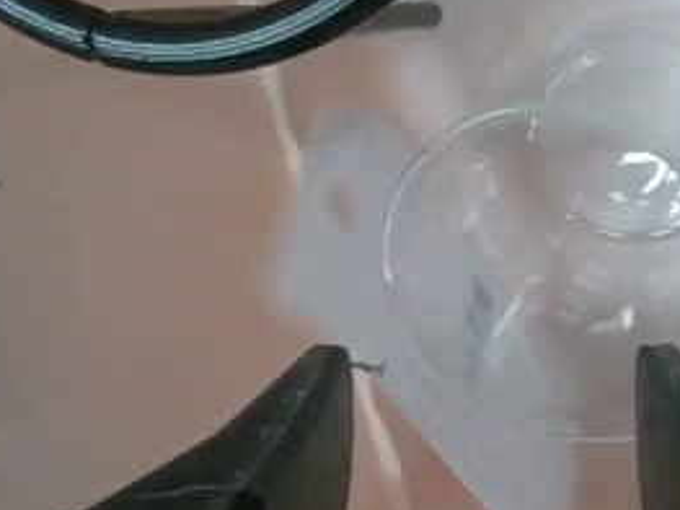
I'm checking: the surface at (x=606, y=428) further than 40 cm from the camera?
no
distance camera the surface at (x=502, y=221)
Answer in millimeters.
It's roughly 242 mm from the lens.
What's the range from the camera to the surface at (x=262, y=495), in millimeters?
Around 95 mm.
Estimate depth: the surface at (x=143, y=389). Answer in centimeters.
17.6 cm or so.
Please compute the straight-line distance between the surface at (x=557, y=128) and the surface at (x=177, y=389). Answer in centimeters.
It comes to 10.0 cm.
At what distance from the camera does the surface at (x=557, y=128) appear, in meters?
The surface at (x=557, y=128) sits about 0.233 m away.
